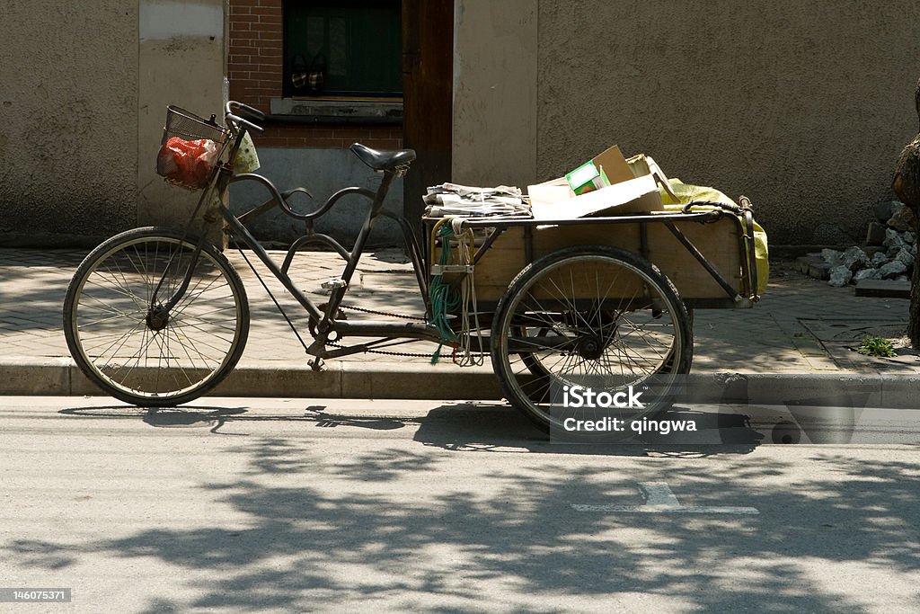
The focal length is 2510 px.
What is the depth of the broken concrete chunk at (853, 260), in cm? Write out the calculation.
Edge pixels: (841, 258), (868, 258)
Physical span ≈ 22.0 cm
Span in pixels = 868 - 841 = 27 px
Distance from the camera = focal length · physical span / span in pixels = 2510 · 22.0 / 27 = 2045.2 cm
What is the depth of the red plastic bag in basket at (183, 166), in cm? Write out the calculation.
Edge pixels: (157, 159), (217, 159)
Physical span ≈ 29.3 cm
Span in pixels = 217 - 157 = 60 px
Distance from the camera = focal length · physical span / span in pixels = 2510 · 29.3 / 60 = 1225.7 cm
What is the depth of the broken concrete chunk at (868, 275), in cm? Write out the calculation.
Edge pixels: (853, 277), (880, 274)
Physical span ≈ 21.8 cm
Span in pixels = √((880 - 853)² + (277 - 274)²) = 27 px
Distance from the camera = focal length · physical span / span in pixels = 2510 · 21.8 / 27 = 2026.6 cm
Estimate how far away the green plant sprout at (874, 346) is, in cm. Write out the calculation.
Edge pixels: (857, 346), (896, 354)
Physical span ≈ 23.7 cm
Span in pixels = √((896 - 857)² + (354 - 346)²) = 40 px
Distance from the camera = focal length · physical span / span in pixels = 2510 · 23.7 / 40 = 1487.2 cm
